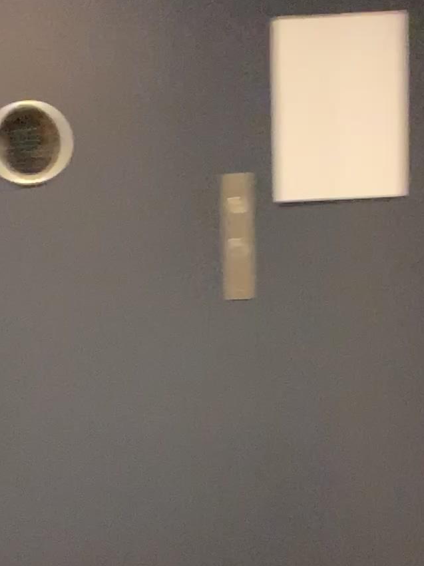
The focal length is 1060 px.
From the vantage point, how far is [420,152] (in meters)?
2.43

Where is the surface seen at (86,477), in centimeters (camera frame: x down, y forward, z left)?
(45, 242, 29)

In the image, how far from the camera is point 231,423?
2.46 m

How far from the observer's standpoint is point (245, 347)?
2.44 meters

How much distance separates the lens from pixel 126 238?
2373 millimetres

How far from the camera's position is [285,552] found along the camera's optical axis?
2513 millimetres

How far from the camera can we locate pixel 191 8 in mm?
2303

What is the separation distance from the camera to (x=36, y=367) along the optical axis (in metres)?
2.39

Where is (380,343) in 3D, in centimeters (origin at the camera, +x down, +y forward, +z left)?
(14, 248, -38)

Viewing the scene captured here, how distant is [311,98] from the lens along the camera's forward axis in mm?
2382

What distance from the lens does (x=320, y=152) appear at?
240 centimetres
